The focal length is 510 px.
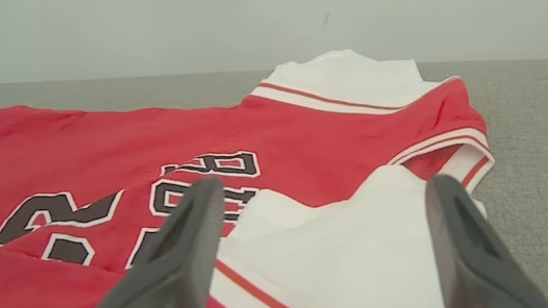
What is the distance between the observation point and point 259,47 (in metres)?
0.619

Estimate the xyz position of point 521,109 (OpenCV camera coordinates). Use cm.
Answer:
(16.4, -3.0, 32.2)

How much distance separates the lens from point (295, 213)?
25.4 centimetres

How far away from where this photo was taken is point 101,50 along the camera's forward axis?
0.679 meters

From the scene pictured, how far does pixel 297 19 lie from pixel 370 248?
427mm

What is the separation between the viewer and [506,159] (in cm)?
27.7

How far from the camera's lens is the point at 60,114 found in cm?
40.8

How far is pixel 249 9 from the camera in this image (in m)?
0.601

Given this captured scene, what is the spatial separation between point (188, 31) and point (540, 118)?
44.1 centimetres

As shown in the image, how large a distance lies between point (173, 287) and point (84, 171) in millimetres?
278

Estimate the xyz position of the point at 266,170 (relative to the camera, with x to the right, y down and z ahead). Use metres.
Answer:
(-0.004, 0.009, 0.298)

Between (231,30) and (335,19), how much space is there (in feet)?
0.411

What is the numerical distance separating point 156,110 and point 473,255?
341 millimetres

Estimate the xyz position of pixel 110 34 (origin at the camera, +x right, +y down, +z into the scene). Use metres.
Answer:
(-0.196, -0.146, 0.665)

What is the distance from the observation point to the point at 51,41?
2.275 ft

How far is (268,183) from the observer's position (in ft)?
0.947

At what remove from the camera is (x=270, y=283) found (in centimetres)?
20.4
